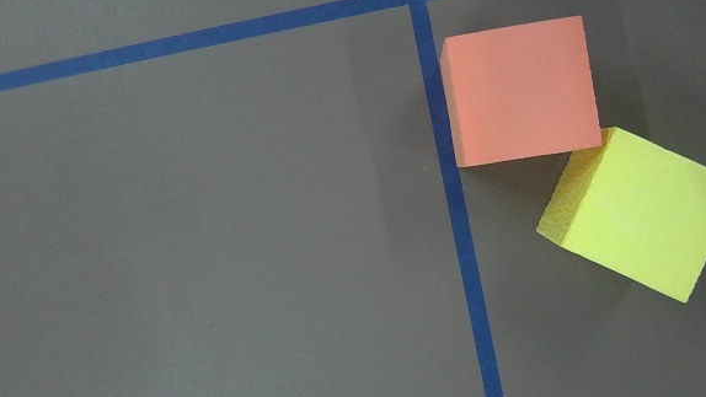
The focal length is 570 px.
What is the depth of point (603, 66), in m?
0.318
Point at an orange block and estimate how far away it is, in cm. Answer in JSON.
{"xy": [518, 81], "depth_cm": 25.0}
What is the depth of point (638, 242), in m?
0.254
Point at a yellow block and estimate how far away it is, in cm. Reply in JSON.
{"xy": [637, 209], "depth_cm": 25.3}
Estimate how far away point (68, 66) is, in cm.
33.1
